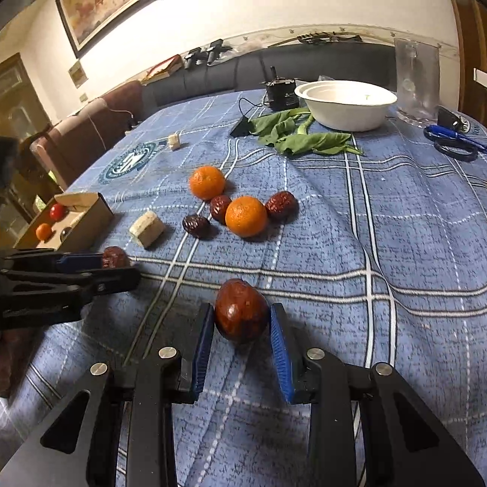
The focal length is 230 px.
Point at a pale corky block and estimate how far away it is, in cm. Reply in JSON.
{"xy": [147, 228], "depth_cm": 19.3}
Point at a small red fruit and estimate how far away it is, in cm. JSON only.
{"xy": [56, 211], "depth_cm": 31.0}
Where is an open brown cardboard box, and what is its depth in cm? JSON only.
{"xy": [90, 221], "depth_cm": 23.0}
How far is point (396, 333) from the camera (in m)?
0.095
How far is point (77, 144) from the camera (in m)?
1.120
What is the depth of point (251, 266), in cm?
16.3
